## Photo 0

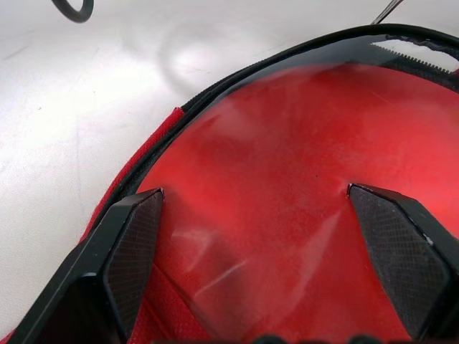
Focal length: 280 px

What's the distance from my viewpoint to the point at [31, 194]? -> ~0.125 meters
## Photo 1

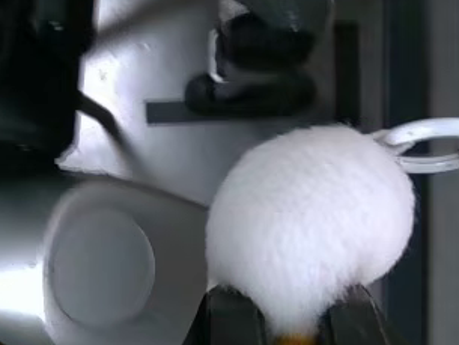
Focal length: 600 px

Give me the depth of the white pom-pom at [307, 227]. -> ~0.079 meters
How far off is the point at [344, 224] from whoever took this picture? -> ~0.080 meters
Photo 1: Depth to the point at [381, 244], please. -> ~0.084 meters
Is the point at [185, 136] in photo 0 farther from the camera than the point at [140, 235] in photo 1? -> no
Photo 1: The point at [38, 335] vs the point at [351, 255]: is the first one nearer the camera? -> no
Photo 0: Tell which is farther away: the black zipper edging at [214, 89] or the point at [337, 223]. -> the black zipper edging at [214, 89]
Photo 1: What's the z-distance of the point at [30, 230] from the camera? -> ~0.220 meters
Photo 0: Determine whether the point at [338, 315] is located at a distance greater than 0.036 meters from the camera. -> yes
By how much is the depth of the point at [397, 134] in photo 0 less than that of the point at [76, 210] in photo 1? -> 0.118 meters
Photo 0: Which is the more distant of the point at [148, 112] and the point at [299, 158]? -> the point at [148, 112]
